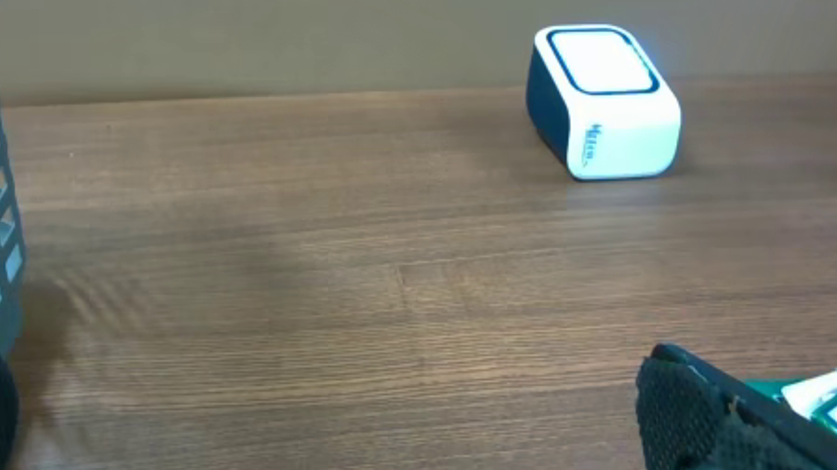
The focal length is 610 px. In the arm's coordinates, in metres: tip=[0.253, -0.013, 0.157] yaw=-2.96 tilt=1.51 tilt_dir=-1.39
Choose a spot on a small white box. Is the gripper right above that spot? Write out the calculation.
Small white box: pixel (603, 109)
Spot straight below the gripper: below the picture
Offset right in the picture ~ 0.201 m
Offset up in the picture ~ 0.345 m
Picture right, in the arm's axes = (cos(yaw), sin(yaw)) = (cos(-2.96), sin(-2.96)) = (-0.984, -0.181)
Picture up, in the arm's axes = (-sin(yaw), cos(yaw)) = (0.181, -0.984)
Move = offset right * picture right + offset up * picture up = 0.201 * (-0.984, -0.181) + 0.345 * (0.181, -0.984) = (-0.135, -0.376) m
Target = tip + move = (0.253, -0.013) + (-0.135, -0.376) = (0.118, -0.389) m
Length of the move = sqrt((-0.135)**2 + (-0.376)**2) = 0.400 m
Lined up (within 0.02 m)? 0.400 >= 0.02, so no
